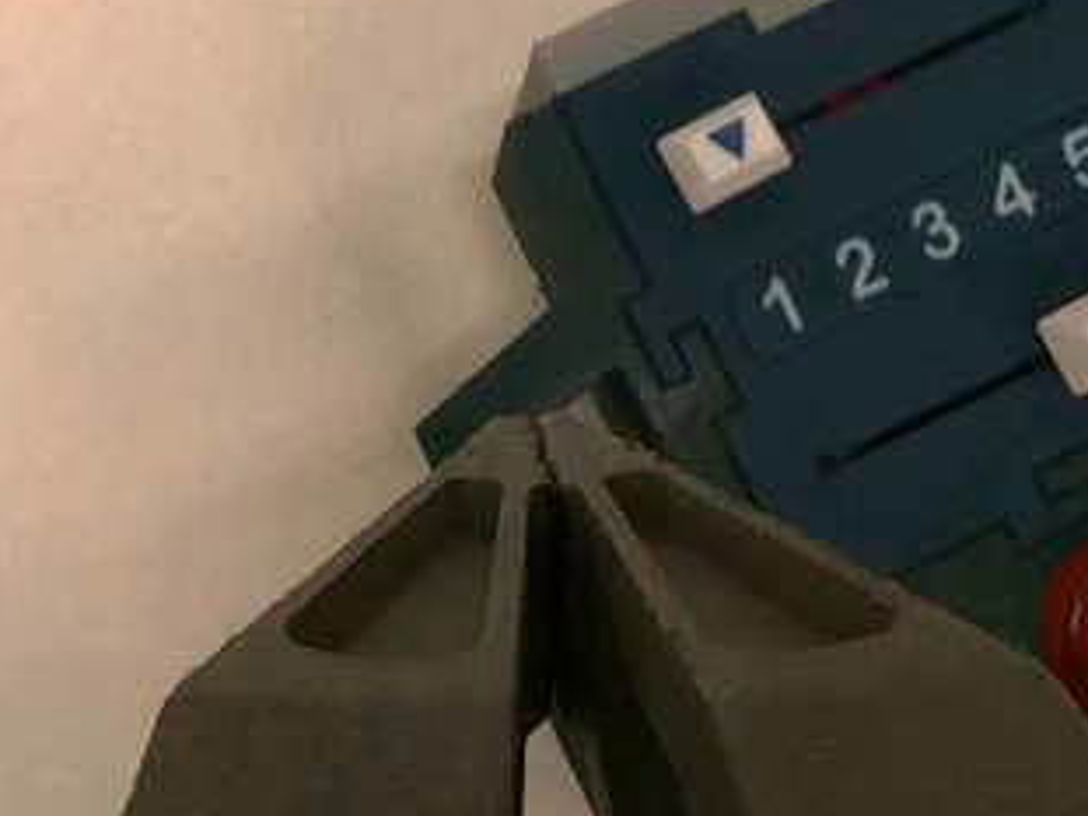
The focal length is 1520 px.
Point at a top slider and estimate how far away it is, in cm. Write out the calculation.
Pixel: (722, 152)
Endpoints: (671, 180), (778, 127)
Apparent span = √((778 - 671)² + (180 - 127)²) = 119 px
True span ≈ 1.9 cm
Distance = focal length × true span / apparent span = 1520 × 1.9 / 119 = 24.3 cm
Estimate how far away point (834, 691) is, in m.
0.083
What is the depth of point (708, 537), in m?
0.106
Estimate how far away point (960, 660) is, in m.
0.085
